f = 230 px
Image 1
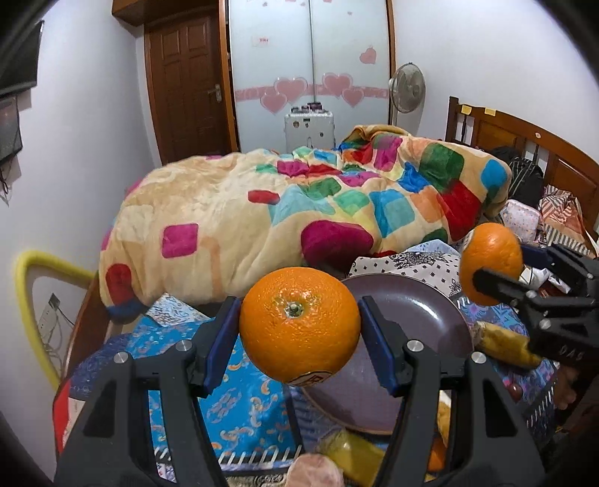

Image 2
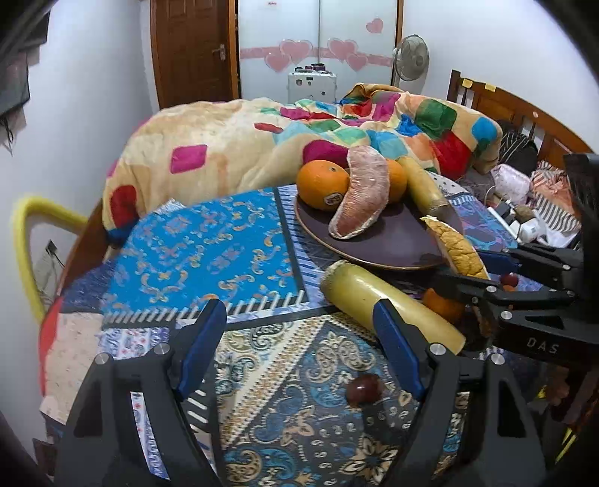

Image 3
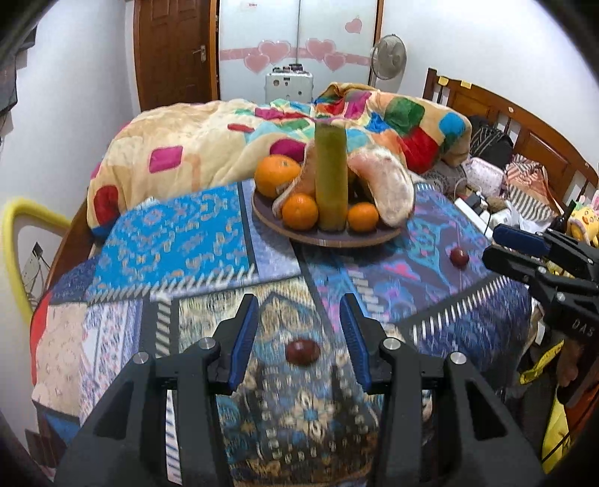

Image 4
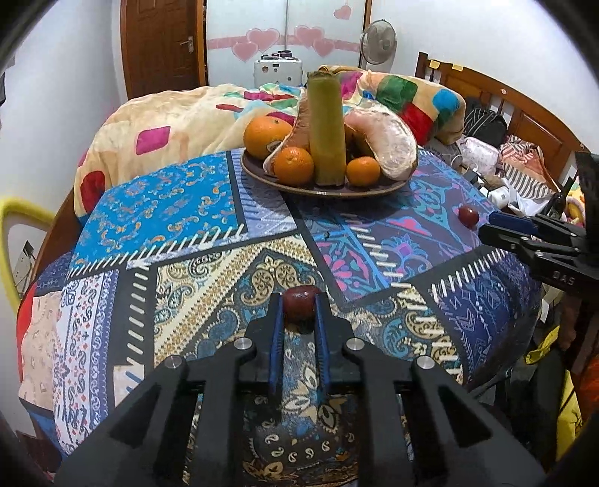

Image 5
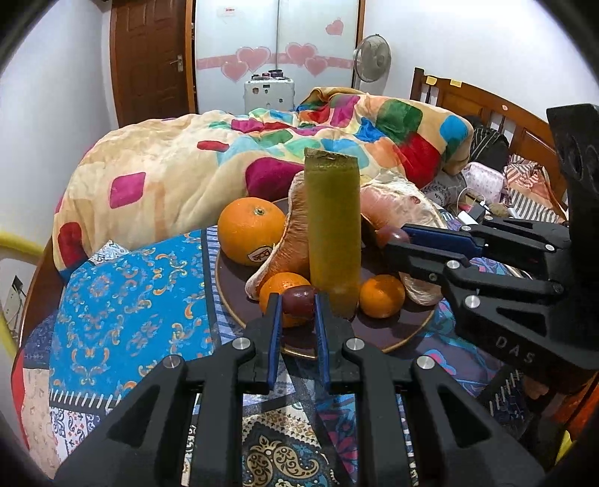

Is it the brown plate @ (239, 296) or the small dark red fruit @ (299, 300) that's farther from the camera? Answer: the brown plate
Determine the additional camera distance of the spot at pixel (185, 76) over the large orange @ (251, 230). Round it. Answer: 1.14 m
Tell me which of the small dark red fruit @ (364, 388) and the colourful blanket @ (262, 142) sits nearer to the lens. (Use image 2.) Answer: the small dark red fruit
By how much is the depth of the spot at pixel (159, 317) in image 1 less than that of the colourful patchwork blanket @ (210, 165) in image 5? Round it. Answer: 0.12 m
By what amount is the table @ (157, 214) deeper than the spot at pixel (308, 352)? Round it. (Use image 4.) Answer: 0.09 m
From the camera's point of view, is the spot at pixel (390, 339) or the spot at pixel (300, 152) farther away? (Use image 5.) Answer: the spot at pixel (300, 152)
